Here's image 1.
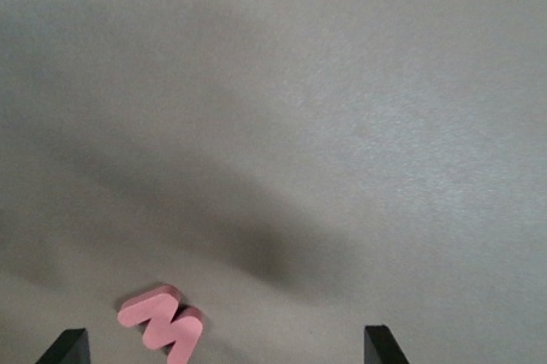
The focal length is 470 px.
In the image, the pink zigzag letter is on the left.
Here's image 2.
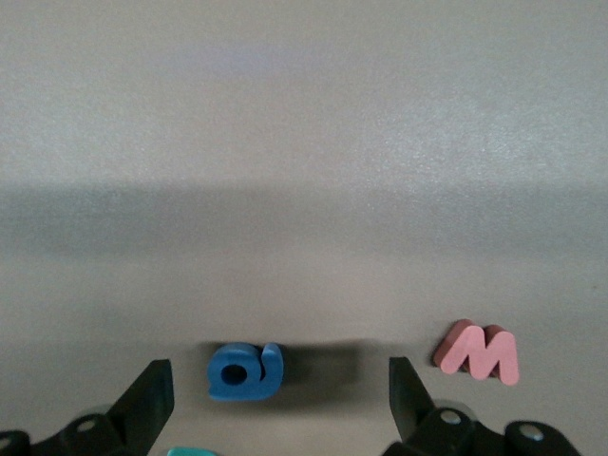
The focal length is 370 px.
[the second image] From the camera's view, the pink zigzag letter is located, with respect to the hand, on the right.
